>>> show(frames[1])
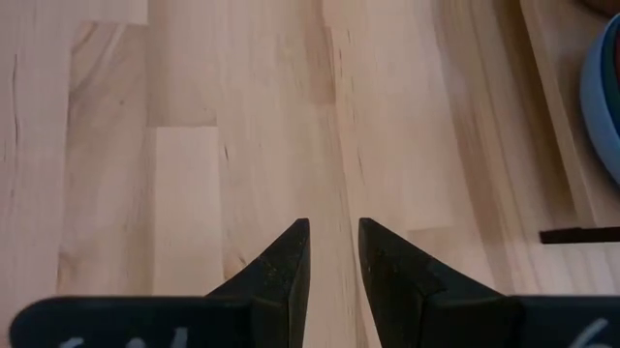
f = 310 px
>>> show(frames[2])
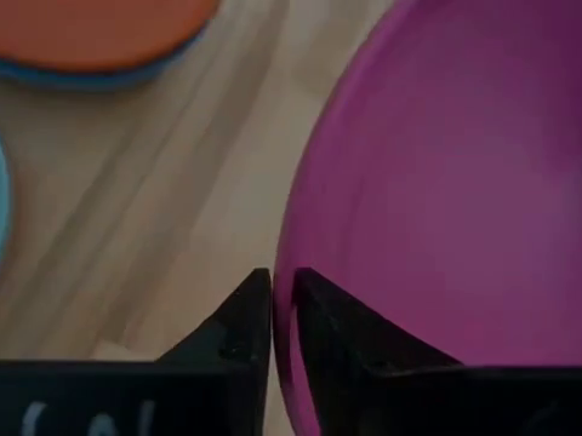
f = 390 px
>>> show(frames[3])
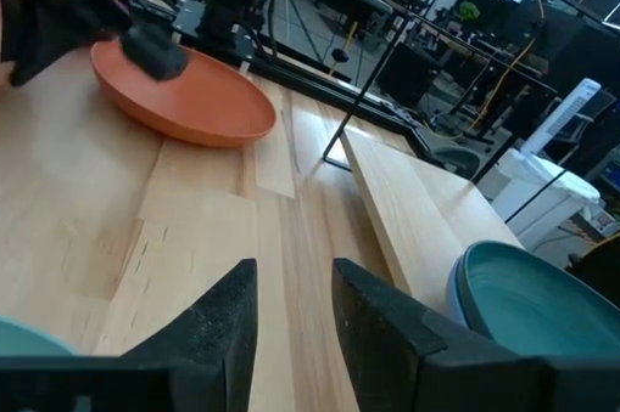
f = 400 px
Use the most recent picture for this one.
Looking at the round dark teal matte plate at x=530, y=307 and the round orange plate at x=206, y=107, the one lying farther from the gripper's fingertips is the round orange plate.
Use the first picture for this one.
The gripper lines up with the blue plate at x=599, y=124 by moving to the right.
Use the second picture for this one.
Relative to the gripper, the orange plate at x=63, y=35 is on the left.
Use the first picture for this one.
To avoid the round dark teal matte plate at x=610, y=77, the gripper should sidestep left.
